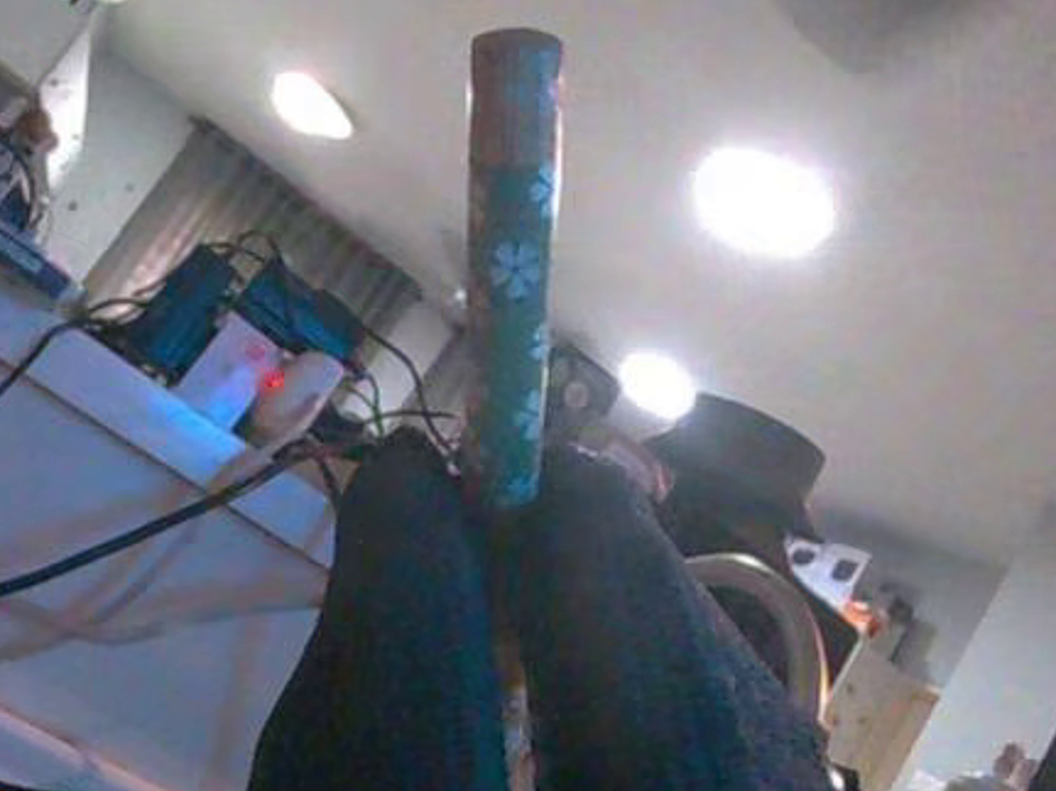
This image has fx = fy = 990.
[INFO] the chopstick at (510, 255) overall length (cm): 4
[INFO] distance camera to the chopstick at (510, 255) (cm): 8
